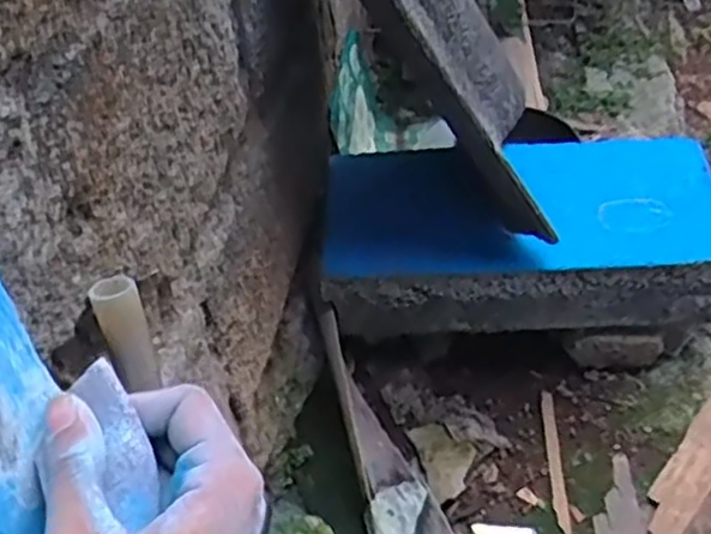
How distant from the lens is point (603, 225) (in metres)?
0.754

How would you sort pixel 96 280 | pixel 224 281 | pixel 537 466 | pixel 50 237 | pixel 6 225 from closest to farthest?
1. pixel 6 225
2. pixel 50 237
3. pixel 96 280
4. pixel 224 281
5. pixel 537 466

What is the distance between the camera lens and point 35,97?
1.060ft

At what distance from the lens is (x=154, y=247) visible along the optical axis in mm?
455

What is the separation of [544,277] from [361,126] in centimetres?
39.4

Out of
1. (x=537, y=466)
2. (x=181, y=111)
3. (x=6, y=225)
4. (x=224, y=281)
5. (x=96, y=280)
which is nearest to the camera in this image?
(x=6, y=225)

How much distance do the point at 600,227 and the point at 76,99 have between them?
0.533m

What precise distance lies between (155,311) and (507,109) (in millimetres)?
486

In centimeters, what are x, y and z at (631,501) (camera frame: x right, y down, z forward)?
(24.3, 20.6, 70.8)

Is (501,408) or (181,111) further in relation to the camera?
(501,408)

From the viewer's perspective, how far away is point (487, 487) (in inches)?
29.69

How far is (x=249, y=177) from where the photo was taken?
633mm

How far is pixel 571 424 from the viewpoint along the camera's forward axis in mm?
792

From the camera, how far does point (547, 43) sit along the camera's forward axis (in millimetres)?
1288

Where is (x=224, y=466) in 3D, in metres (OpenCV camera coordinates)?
(-0.047, 0.071, 0.288)

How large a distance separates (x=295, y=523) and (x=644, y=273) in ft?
1.252

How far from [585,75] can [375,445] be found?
72.6 cm

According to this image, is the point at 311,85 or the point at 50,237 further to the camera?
the point at 311,85

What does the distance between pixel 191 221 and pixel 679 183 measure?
50.0 cm

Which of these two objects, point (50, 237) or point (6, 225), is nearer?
point (6, 225)

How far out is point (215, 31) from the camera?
519mm

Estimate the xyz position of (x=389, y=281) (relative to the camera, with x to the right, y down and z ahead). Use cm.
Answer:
(3.1, 1.3, 74.3)

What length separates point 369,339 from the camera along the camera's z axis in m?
0.837
